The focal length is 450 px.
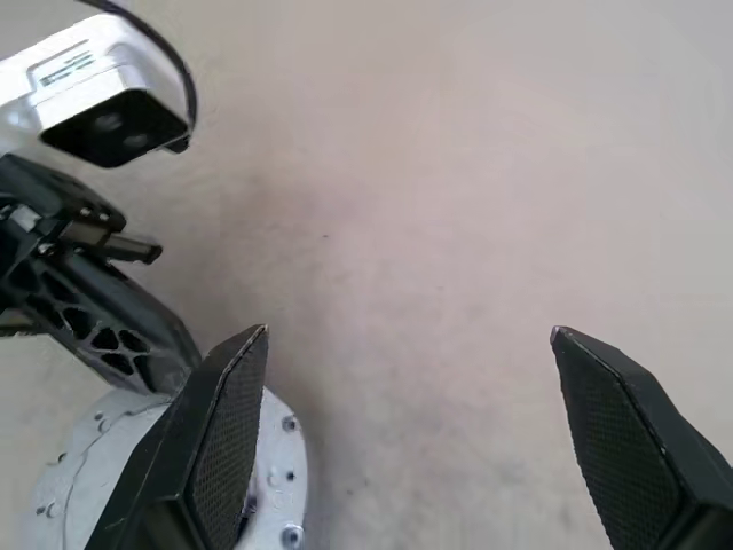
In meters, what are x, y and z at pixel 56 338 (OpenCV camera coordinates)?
(-0.097, 0.020, 0.143)

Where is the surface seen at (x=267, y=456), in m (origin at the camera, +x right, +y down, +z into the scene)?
(-0.031, 0.061, 0.152)

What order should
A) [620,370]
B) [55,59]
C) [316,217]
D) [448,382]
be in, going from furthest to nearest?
1. [316,217]
2. [448,382]
3. [55,59]
4. [620,370]

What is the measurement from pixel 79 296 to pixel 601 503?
5.80 inches

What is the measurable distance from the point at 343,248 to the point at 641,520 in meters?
0.174

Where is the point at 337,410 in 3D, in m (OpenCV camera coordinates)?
(-0.009, 0.053, 0.177)

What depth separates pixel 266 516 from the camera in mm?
142

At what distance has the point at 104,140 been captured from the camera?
148 mm

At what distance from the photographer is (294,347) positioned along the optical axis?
0.195m

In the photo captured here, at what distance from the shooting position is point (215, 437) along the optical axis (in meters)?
0.070

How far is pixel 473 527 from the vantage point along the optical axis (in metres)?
0.148

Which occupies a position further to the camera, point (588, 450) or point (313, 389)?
point (313, 389)

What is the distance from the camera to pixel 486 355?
185 mm

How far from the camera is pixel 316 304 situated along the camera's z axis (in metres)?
0.208

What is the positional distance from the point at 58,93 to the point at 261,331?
10.0 cm

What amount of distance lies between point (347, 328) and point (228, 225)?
92 millimetres

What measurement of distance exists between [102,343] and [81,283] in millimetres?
20

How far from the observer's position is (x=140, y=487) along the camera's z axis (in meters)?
0.061

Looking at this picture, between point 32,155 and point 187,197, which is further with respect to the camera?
point 187,197

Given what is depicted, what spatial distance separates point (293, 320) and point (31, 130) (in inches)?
4.59

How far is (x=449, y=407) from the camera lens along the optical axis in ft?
0.568

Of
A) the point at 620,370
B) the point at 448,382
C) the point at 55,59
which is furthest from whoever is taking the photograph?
the point at 448,382
